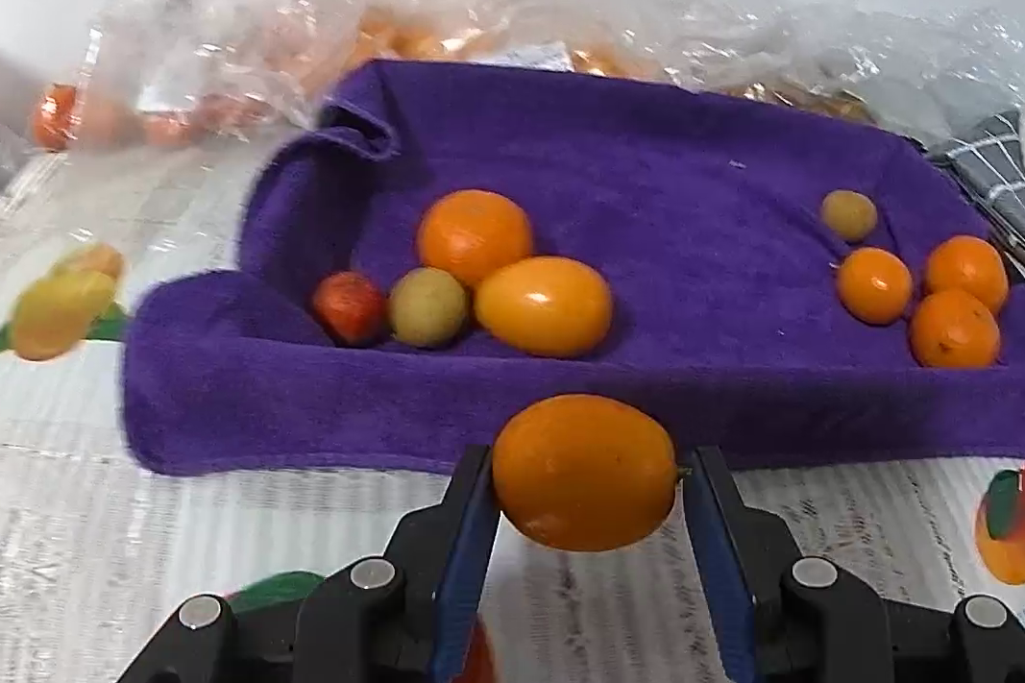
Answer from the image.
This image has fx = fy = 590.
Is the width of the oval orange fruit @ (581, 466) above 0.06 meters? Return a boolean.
False
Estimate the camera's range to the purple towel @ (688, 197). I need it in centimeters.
Approx. 28.1 centimeters
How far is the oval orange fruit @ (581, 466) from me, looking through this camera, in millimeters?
Approx. 104 millimeters
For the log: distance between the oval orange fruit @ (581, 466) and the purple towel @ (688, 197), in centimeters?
Approx. 20.1 centimeters
